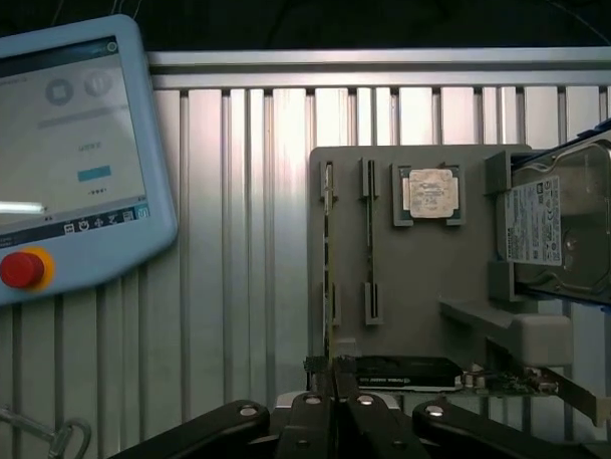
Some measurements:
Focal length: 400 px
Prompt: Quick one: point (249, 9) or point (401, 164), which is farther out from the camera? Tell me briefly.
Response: Point (249, 9) is the farther one.

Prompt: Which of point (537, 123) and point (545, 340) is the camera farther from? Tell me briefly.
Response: The farther one is point (537, 123).

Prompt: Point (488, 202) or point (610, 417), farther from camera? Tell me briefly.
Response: Point (488, 202) is further.

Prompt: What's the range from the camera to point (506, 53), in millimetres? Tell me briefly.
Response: 379 millimetres from the camera.

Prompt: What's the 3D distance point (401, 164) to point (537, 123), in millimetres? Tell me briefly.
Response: approx 142 millimetres

